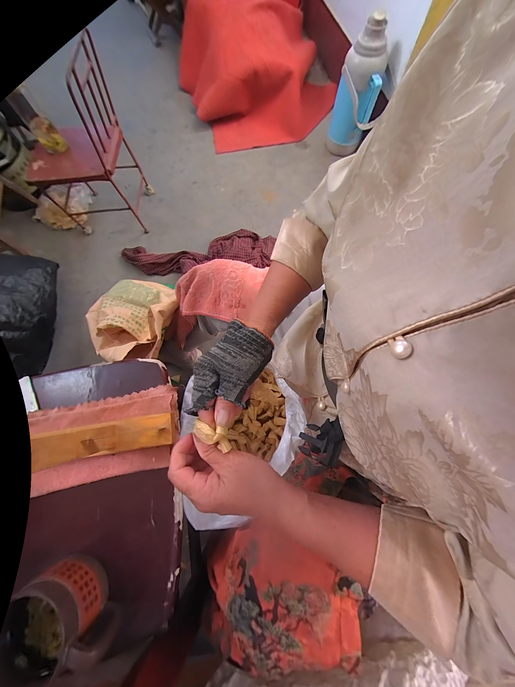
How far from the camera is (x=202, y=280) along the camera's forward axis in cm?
46.8

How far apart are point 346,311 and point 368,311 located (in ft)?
0.058

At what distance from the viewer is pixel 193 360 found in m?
0.802

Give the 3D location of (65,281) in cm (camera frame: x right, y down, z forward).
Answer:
(-81.8, -26.5, 99.3)

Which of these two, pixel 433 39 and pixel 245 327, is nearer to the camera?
pixel 433 39

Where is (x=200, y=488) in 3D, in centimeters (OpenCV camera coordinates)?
(-5.5, 14.0, 22.5)

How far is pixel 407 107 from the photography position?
0.516ft

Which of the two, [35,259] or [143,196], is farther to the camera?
[143,196]

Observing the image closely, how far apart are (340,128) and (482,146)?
44.60 inches

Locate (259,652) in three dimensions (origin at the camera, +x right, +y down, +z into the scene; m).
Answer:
(0.003, 0.342, 0.259)

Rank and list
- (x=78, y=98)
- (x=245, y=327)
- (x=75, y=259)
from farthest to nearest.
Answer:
(x=75, y=259) → (x=78, y=98) → (x=245, y=327)

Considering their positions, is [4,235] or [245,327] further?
[4,235]

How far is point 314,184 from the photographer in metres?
1.103

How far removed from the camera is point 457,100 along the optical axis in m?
0.148

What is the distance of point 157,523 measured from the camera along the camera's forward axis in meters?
0.340

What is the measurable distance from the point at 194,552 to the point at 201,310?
19.83 inches

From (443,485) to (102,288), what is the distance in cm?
113.0

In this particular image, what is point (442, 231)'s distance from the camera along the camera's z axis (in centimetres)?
15.0

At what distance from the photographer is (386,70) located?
2.736 ft

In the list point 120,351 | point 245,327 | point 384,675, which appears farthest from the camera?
point 120,351

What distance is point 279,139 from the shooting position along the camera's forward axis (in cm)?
114.4

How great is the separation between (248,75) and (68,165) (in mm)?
851

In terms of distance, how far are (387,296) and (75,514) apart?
488 mm
